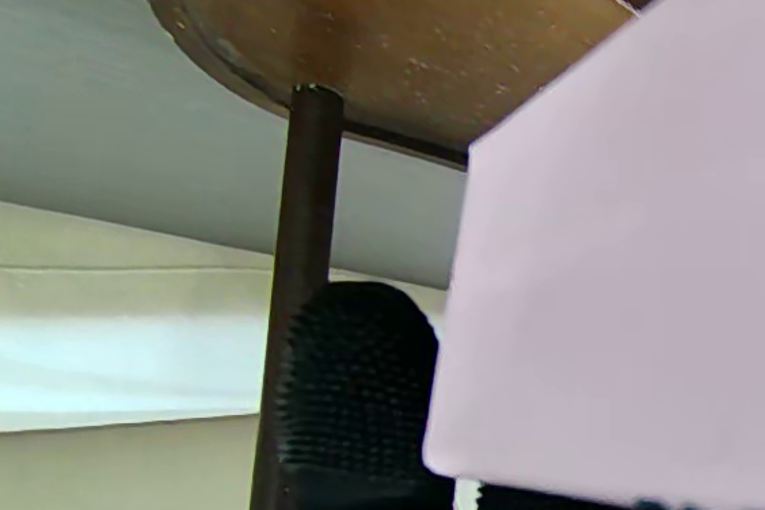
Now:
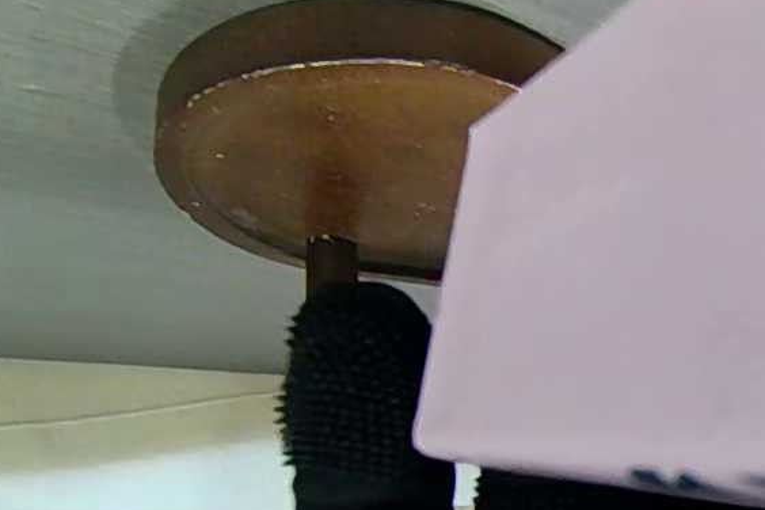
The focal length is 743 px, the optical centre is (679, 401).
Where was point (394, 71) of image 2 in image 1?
out of view
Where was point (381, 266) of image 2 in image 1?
[367, 129]
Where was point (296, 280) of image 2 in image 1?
[278, 132]
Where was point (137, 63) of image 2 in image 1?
out of view
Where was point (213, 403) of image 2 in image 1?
[186, 271]
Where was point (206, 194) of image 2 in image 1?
[192, 16]
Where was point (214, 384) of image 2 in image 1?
[190, 252]
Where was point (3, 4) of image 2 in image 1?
out of view
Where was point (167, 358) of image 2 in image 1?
[143, 217]
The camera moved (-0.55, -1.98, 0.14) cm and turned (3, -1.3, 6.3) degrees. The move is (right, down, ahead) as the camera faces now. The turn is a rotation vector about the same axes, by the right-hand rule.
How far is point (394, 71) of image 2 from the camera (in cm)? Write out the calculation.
In image 1: out of view, so can't triangulate
Depth by eye: about 15.2 cm
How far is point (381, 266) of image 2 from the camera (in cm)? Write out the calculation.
In image 1: (367, 129)
Lens distortion: small
Corrected for the turn = (367, 129) rotated by (-3, 1.3, -6.3) degrees = (366, 208)
Shift in y = 208 - 266 = -58 px
Pixels from centre = 208 - 401 = -193 px
Depth = (focal length * move down - pixels from centre * move ahead) / shift = (743 * (-1.98) - (-193) * 0.14) / (-58) = (-1471.14 - (-27.02)) / (-58) = -1444.12 / (-58) = 24.9 cm
